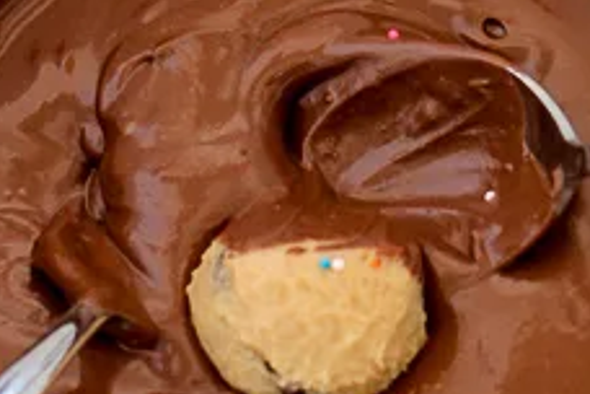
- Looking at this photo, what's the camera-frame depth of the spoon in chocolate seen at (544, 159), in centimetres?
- 53.6cm
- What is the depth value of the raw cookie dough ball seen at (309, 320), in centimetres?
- 51.1cm
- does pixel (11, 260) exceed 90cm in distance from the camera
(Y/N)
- N
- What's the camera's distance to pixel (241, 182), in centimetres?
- 53.5cm
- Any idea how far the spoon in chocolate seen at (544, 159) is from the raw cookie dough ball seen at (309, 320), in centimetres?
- 4.6cm
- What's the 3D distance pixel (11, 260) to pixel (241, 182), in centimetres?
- 3.6cm
